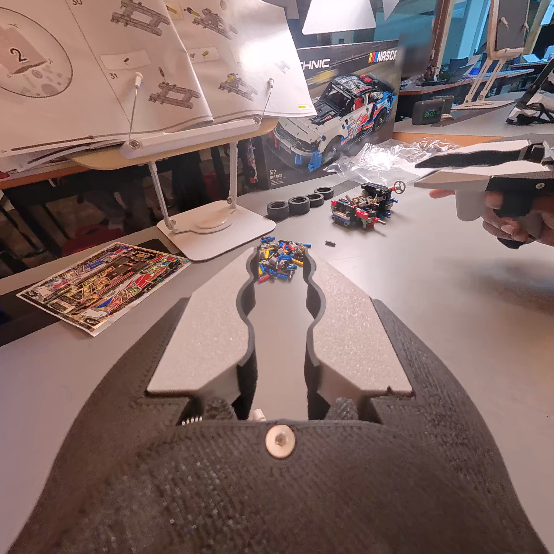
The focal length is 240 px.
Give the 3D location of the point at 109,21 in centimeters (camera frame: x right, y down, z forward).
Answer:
(-19.8, -30.3, 29.2)

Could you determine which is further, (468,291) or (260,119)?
(260,119)

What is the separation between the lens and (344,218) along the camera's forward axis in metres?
0.410

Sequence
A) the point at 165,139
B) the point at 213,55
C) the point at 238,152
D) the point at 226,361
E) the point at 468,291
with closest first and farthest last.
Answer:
the point at 226,361 → the point at 468,291 → the point at 165,139 → the point at 213,55 → the point at 238,152

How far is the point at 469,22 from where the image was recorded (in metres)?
4.404

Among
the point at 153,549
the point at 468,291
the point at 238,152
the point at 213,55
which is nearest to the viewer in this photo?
the point at 153,549

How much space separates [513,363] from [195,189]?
2057mm

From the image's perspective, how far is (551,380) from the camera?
18.7cm

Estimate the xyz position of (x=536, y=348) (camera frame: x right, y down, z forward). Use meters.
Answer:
(0.226, 0.062, 0.208)

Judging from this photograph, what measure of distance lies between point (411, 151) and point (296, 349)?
0.571 metres

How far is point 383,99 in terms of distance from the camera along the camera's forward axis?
1.971 ft

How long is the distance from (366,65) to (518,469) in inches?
28.36

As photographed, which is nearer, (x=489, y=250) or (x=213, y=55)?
(x=489, y=250)

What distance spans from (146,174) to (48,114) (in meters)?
1.480

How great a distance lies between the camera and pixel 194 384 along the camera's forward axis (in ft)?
0.215

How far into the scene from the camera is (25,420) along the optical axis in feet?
0.703

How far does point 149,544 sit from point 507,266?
399 mm

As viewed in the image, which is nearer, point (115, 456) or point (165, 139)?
point (115, 456)

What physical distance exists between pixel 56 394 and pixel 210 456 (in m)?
0.272

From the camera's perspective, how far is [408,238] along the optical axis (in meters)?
0.367

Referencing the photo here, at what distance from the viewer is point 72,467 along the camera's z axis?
0.051 m

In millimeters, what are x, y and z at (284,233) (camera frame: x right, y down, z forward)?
(14, -75, 426)

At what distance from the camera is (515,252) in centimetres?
31.1
